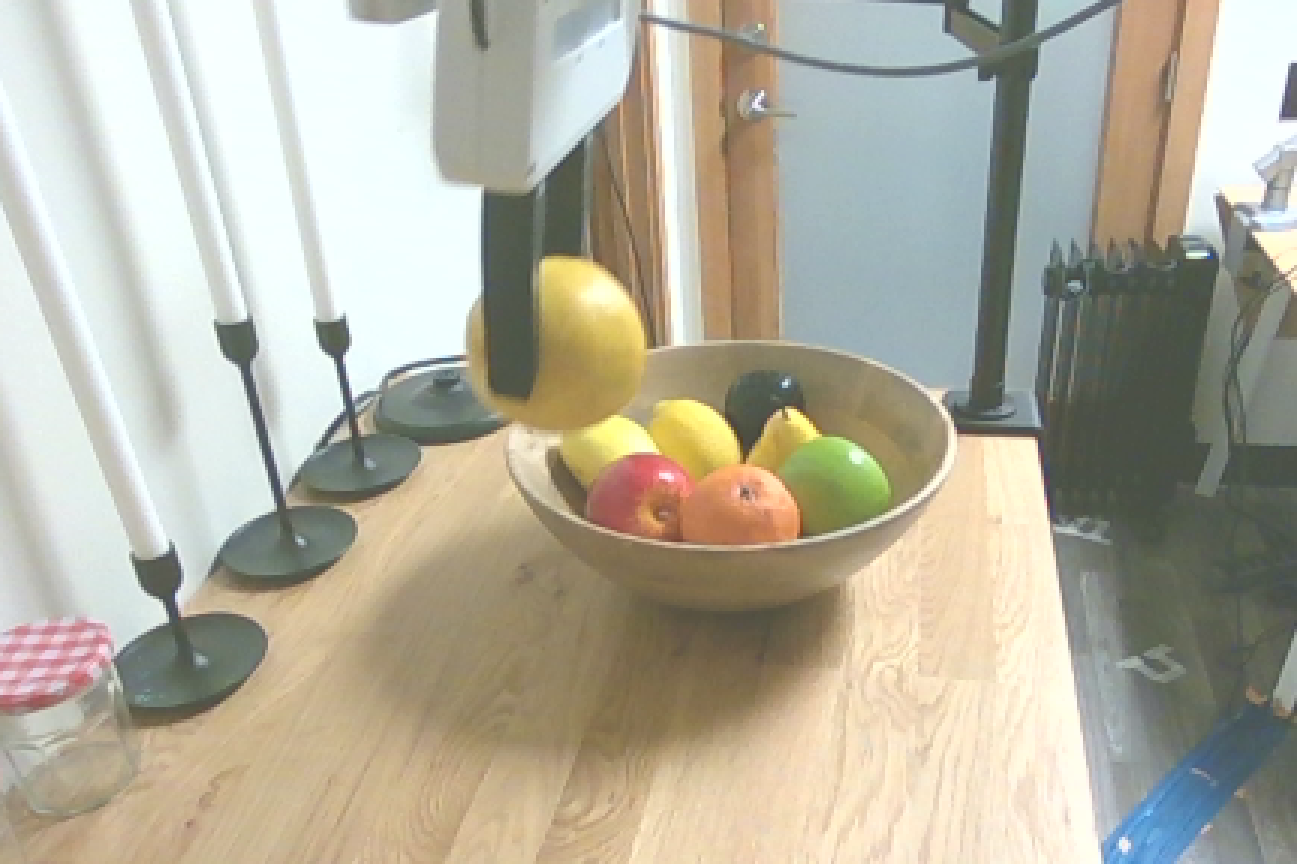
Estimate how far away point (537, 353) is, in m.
0.498
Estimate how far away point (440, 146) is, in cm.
40.5
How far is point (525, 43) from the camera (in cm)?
38.8
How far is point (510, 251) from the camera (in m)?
0.471
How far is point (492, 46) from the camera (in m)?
0.390
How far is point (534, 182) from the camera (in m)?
0.448
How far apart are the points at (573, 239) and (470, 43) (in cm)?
16.6
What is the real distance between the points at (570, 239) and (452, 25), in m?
0.168
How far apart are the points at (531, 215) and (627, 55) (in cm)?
14.1
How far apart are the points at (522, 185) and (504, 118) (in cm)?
5.2
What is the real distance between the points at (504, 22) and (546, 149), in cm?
4.8
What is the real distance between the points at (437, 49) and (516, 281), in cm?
10.7
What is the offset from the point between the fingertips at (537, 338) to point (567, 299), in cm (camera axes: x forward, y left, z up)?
2.5, -1.2, 2.2
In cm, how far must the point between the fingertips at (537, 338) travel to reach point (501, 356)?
4.2
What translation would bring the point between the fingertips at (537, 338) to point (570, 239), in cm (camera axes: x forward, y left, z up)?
1.1, -1.4, 4.8
